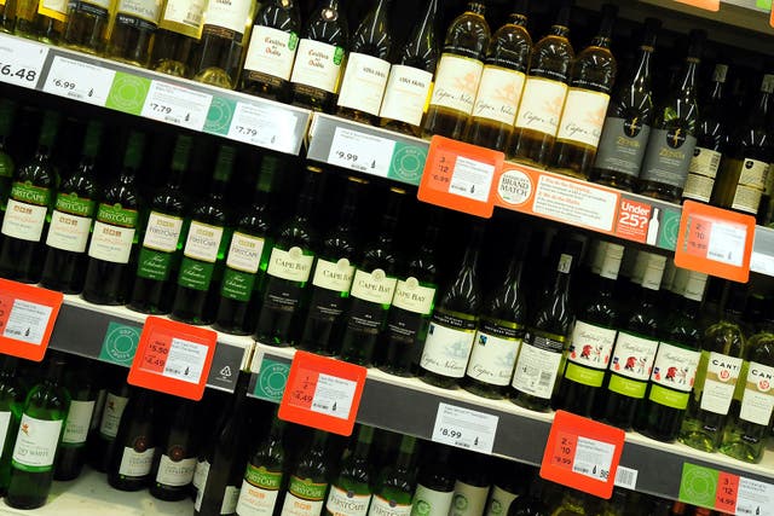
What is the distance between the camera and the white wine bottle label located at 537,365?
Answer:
1.59m
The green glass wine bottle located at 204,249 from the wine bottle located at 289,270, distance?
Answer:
0.14m
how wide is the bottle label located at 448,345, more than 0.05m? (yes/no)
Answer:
Yes
